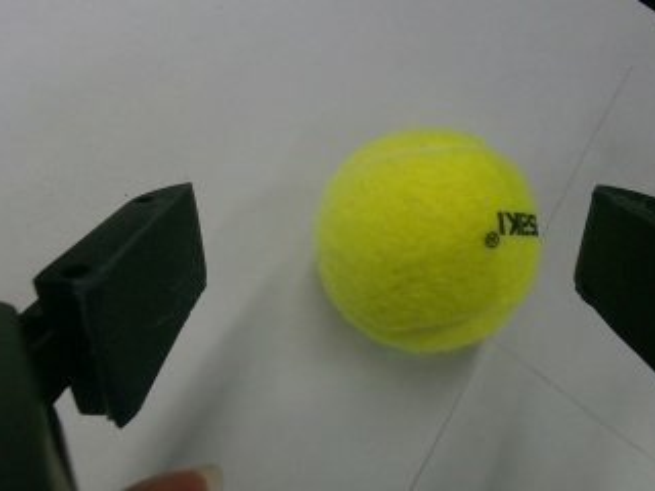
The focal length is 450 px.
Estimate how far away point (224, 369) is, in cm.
14.1
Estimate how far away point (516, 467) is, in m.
0.15
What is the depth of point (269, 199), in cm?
16.7
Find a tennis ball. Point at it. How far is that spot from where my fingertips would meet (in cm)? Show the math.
Where the fingertips would meet: pixel (381, 226), depth ≈ 10.8 cm
Tennis ball: pixel (426, 242), depth ≈ 10.6 cm
Ahead = object depth − fingertip depth = 10.6 − 10.8 = -0.2 cm
Right of the fingertips ≈ 1.1 cm
Down from the fingertips ≈ 0.4 cm
Straight-line distance = √(ahead² + right² + down²) = √((-0.2)² + 1.1² + 0.4²) = 1.2 cm
